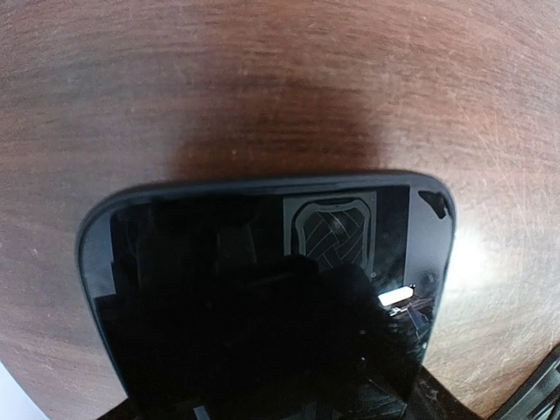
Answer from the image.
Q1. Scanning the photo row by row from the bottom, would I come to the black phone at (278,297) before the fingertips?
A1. no

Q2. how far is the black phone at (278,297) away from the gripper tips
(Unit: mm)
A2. 45

